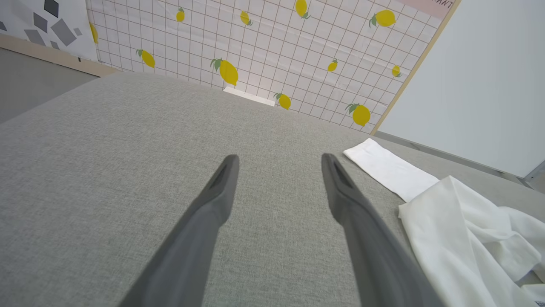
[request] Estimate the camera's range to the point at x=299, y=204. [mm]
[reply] 211 mm
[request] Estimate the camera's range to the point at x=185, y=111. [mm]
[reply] 294 mm
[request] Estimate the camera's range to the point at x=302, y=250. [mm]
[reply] 175 mm
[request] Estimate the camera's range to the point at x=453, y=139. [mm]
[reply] 1104 mm
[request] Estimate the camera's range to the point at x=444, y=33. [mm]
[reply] 824 mm
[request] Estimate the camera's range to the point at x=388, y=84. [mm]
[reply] 804 mm
